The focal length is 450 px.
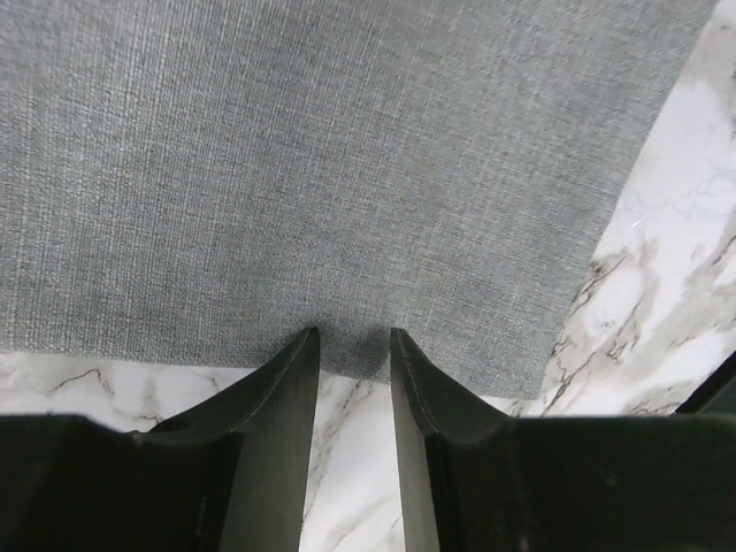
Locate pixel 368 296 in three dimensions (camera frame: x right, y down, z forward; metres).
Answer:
(-0.001, 0.005, 0.153)

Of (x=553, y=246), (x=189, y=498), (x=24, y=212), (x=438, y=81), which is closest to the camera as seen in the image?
(x=189, y=498)

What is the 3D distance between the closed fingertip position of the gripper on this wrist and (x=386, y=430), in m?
0.060

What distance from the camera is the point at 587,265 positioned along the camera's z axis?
167 mm

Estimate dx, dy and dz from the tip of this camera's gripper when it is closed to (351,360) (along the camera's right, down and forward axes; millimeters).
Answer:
(-1, 10, 14)

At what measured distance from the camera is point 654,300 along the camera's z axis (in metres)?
0.201

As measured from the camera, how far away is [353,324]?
15.6 centimetres

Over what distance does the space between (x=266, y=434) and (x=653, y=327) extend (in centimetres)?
19.5

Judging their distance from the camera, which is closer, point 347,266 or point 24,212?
point 24,212

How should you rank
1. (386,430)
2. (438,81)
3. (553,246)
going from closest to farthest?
(438,81) < (553,246) < (386,430)

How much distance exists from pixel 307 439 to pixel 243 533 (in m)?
0.067

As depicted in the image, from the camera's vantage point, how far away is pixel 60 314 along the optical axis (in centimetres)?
12.5

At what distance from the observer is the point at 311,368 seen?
144 mm

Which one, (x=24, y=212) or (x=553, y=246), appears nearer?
(x=24, y=212)

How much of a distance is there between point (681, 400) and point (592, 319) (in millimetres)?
94

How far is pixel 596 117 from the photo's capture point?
14.6 cm

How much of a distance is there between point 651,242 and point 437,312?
0.100 meters

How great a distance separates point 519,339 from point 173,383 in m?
0.126

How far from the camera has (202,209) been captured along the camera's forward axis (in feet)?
0.418

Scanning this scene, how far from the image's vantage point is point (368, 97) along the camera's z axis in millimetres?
131

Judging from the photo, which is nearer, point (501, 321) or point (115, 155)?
point (115, 155)

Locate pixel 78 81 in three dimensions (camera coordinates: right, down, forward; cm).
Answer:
(-7.1, -4.8, 10.8)

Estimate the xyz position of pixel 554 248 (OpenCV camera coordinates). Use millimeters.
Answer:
(66, -12, 160)

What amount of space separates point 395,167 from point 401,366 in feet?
0.216

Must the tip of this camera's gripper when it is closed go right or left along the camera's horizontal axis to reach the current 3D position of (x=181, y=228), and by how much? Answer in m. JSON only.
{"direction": "left", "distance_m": 0.048}

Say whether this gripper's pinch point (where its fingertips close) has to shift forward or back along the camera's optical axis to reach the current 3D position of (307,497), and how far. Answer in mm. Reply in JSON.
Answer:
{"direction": "forward", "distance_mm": 42}

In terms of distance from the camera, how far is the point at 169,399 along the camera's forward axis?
155mm
